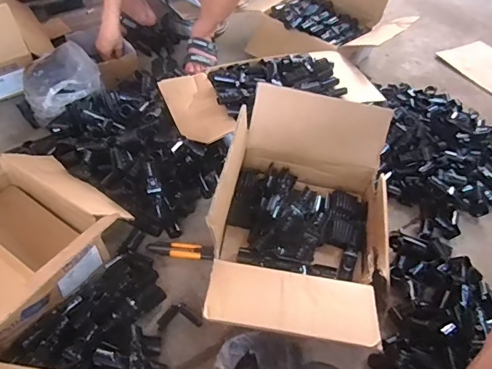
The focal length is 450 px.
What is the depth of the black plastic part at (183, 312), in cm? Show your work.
Opposite edges: (157, 324), (201, 319)
Actual size: about 8.5 cm
Apparent size = sqrt((201 - 157)^2 + (324 - 319)^2) = 44 px
Distance = focal length * actual size / apparent size = 450 * 8.5 / 44 = 86.9 cm
